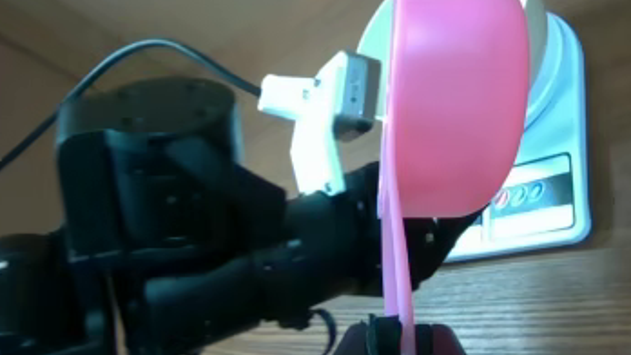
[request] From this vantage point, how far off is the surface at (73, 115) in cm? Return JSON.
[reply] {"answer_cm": 24.6}
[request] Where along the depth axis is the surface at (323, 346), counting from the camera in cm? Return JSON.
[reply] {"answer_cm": 53.1}
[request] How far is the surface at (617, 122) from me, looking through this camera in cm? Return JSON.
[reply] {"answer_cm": 39.3}
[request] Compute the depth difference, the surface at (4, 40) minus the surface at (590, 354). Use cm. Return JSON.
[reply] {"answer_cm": 66.3}
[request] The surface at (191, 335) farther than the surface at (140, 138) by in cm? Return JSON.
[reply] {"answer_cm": 3.8}
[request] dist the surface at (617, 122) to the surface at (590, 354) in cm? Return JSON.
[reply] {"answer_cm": 16.3}
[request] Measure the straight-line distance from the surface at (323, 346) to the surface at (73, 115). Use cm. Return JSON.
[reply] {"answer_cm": 34.9}
